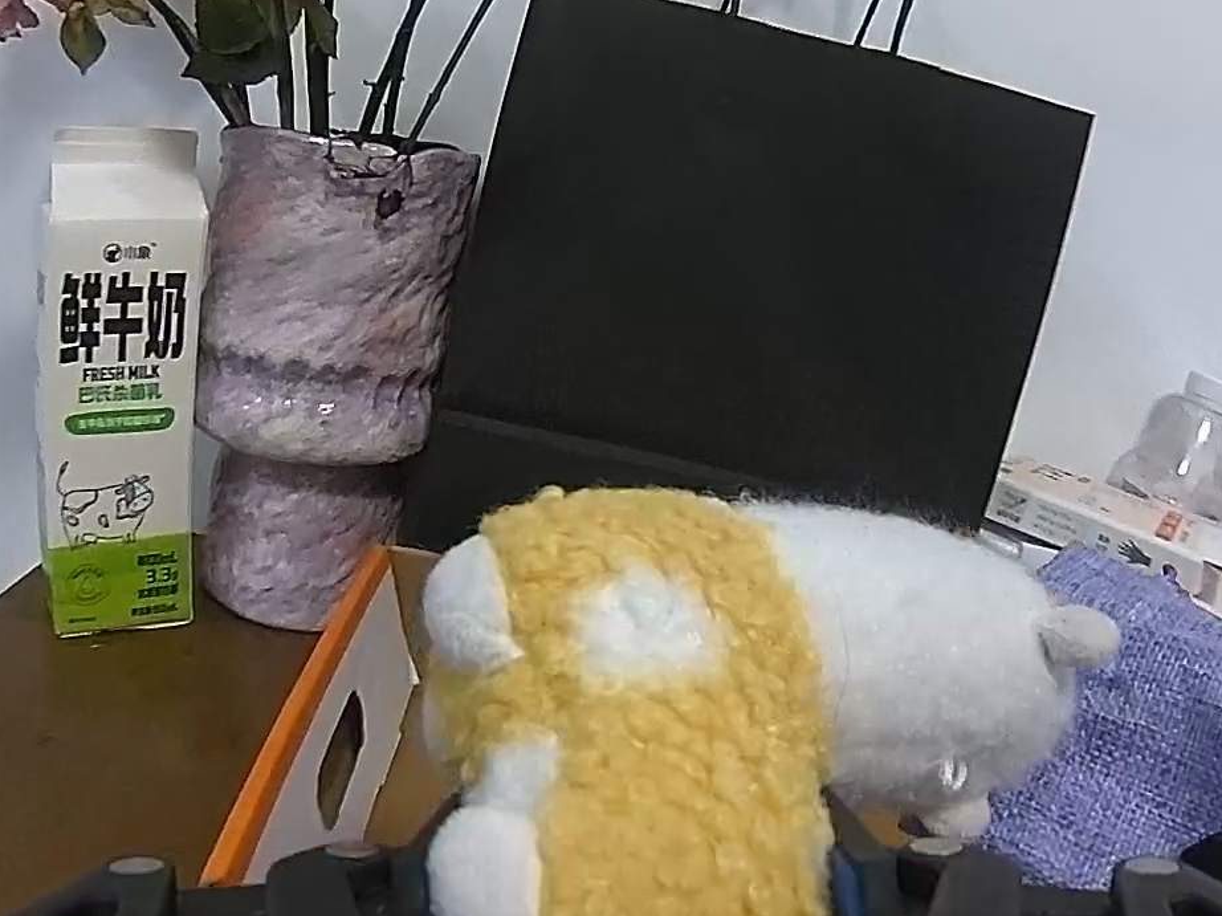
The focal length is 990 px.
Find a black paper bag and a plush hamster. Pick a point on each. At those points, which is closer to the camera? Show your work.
Black paper bag: pixel (752, 255), depth ≈ 41.0 cm
Plush hamster: pixel (655, 674), depth ≈ 12.6 cm
Comparison: 12.6 < 41.0
Closer: plush hamster
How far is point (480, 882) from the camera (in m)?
0.105
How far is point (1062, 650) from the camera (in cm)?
15.6
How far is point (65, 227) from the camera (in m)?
0.346
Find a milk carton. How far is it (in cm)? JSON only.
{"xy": [125, 195], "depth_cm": 36.6}
